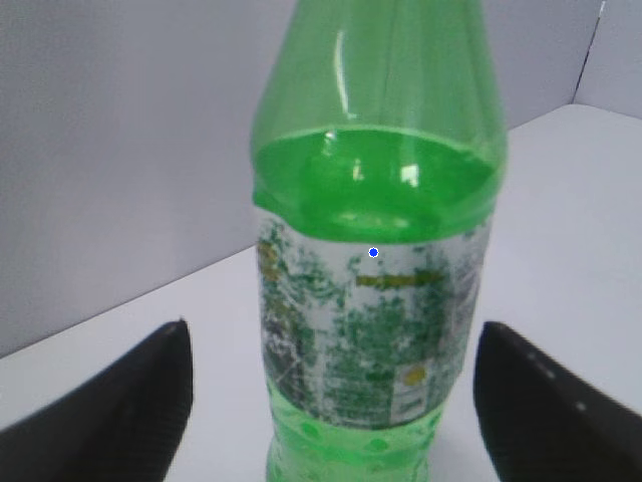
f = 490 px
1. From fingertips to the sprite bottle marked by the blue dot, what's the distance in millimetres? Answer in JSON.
{"answer_mm": 32}
